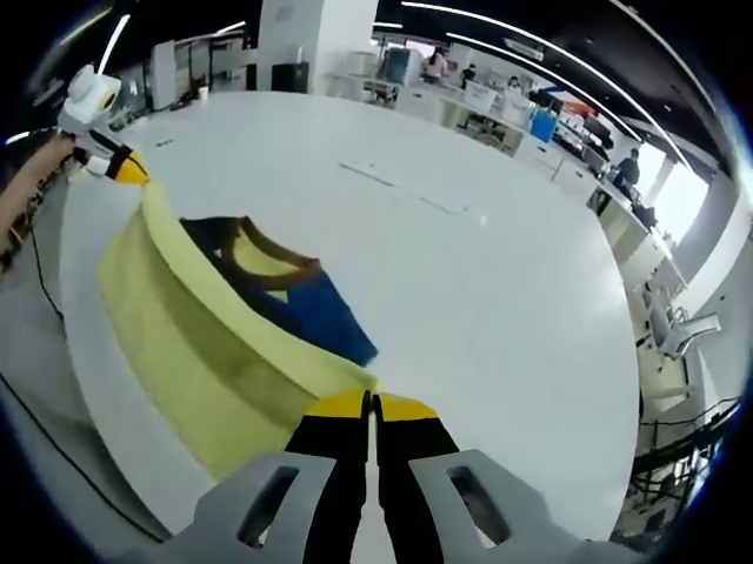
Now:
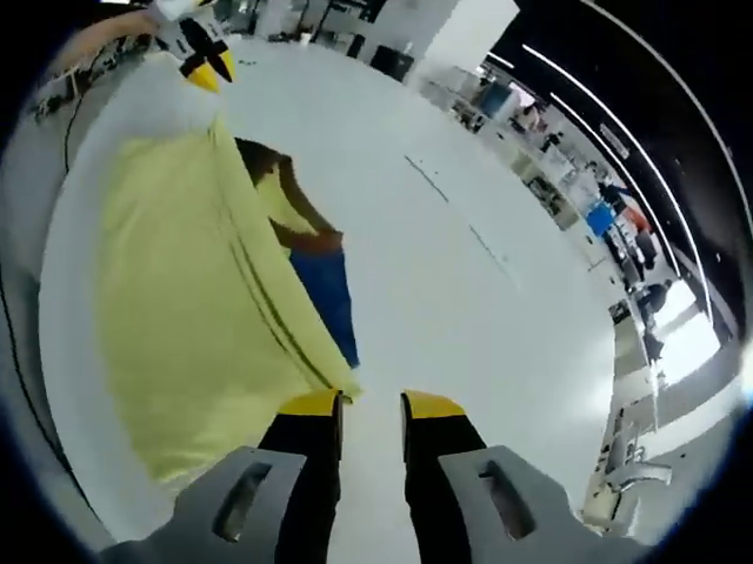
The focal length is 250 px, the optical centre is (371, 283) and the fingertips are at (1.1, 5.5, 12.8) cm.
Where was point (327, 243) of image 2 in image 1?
[311, 272]
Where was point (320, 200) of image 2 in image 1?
[288, 240]
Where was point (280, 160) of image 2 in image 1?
[241, 222]
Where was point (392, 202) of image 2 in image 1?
[345, 212]
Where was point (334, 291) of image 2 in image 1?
[335, 304]
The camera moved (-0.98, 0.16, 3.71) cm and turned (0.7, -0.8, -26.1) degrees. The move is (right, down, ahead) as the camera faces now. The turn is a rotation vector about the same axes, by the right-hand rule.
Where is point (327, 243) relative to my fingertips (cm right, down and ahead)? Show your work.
Same point in image 1: (311, 272)
Lens distortion: small
Without the rotation = (311, 272) rotated by (-0.7, 0.8, 26.1) degrees = (325, 251)
Disparity in y = 251 - 243 = 8 px, too small to triangulate
Depth ≈ 22.4 cm
Right of the camera = (x - centre x) * depth / focal length = (327 - 371) * 22.4 / 250 = -3.9 cm
Down from the camera = (y - centre y) * depth / focal length = (243 - 283) * 22.4 / 250 = -3.6 cm
From the fingertips = (right, down, depth) - fingertips = (-3.9, -3.6, 22.4) - (1.1, 5.5, 12.8) = (-5.0, -9.1, 9.6) cm
Between the fingers? no
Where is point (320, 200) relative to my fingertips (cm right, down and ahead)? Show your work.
Same point in image 1: (288, 240)
Lens distortion: small
Without the rotation = (288, 240) rotated by (-0.7, 0.8, 26.1) degrees = (318, 212)
Disparity in y = 212 - 200 = 12 px
Pixels from centre = 212 - 283 = -71 px
Depth = (focal length * move down - pixels from centre * move ahead) / disparity = (250 * 0.16 - (-71) * 3.71) / 12 = (40 - (-263.41)) / 12 = 303.41 / 12 = 25.3 cm
Right of the camera ≈ -5.4 cm
Down from the camera ≈ -8.9 cm
From the fingertips = (right, down, depth) - fingertips = (-5.4, -8.9, 25.3) - (1.1, 5.5, 12.8) = (-6.5, -14.4, 12.5) cm
Between the fingers? no
